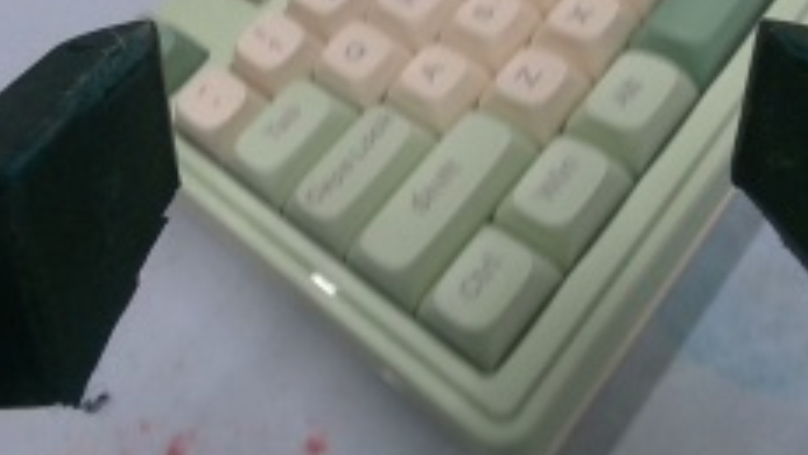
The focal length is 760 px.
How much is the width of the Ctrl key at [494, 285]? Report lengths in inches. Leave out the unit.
0.6
